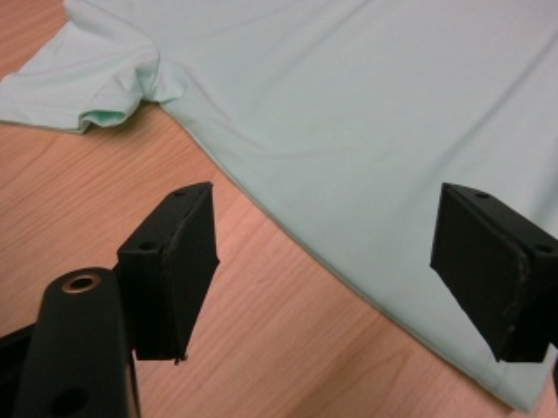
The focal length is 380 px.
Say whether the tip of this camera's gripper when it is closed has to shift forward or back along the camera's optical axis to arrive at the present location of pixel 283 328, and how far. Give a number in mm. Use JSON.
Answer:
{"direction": "forward", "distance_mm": 50}

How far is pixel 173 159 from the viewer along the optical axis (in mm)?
218

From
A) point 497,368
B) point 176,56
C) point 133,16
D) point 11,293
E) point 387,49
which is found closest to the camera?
point 497,368

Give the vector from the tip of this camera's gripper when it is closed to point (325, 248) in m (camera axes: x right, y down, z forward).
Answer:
(0.007, 0.016, 0.066)

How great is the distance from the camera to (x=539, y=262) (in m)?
0.068

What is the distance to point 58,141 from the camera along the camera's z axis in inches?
9.34

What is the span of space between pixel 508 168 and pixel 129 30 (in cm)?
27.7

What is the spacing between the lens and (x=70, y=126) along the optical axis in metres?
0.242

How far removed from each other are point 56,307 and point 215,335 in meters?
0.105

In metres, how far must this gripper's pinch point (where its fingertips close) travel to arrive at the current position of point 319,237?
0.071

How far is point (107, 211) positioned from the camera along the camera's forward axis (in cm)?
20.4

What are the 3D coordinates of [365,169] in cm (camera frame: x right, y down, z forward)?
(4.6, -2.1, 19.8)

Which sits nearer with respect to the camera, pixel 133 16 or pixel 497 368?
pixel 497 368

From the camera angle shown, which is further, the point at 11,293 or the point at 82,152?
the point at 82,152

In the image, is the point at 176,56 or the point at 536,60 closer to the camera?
the point at 536,60

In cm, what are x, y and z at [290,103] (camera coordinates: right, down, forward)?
(0.7, -6.4, 23.1)

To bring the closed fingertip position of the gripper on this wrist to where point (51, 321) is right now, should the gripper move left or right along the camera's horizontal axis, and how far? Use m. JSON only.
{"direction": "left", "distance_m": 0.051}

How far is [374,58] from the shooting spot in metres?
0.245

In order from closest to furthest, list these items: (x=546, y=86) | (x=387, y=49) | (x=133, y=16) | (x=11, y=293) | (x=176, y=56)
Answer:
(x=11, y=293), (x=546, y=86), (x=387, y=49), (x=176, y=56), (x=133, y=16)

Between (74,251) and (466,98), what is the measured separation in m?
0.231

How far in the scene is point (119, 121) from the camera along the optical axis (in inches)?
9.01

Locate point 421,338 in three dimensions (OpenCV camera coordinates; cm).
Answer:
(5.8, 5.3, 15.1)

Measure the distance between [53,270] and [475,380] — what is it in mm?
195

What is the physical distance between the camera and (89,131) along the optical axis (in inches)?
9.42

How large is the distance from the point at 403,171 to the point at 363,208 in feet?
0.103

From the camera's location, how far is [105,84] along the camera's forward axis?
0.256 metres

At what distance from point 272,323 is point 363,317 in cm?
3.9
